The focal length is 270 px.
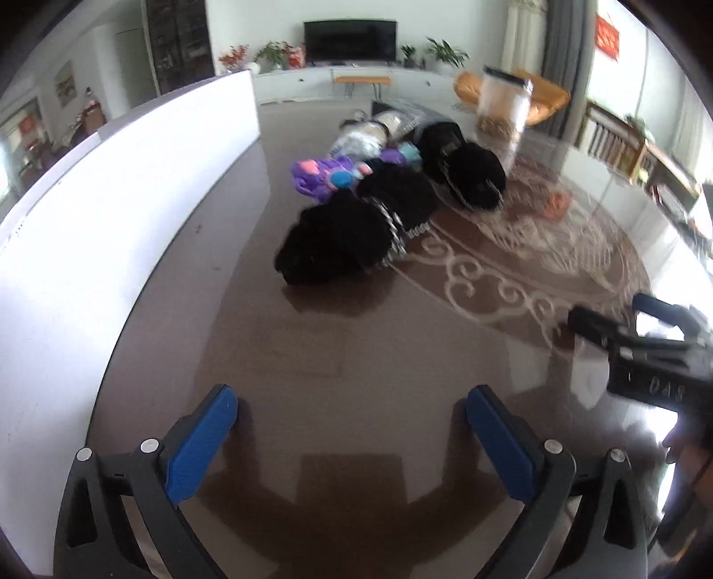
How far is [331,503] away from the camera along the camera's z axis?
0.301ft

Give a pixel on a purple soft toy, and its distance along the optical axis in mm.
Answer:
[320,177], 166 mm

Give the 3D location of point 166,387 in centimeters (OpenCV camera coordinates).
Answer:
(-9.8, 4.3, 11.8)

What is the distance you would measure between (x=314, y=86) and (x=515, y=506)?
2.94 m

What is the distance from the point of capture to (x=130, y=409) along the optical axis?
10.9 cm

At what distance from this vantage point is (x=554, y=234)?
19.1cm

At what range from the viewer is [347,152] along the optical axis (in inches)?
7.70

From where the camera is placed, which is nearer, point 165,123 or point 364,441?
point 364,441

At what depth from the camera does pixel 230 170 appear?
0.820ft

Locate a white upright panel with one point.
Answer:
(110,200)

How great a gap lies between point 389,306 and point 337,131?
286mm

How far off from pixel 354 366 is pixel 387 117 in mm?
259

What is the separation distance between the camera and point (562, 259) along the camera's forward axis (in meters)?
0.17

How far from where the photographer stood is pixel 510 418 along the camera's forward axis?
0.08 m

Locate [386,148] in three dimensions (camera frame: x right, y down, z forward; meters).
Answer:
(0.033, -0.144, 0.216)

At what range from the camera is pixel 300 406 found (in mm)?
117

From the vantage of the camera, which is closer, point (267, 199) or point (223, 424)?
point (223, 424)

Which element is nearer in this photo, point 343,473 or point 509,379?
point 343,473
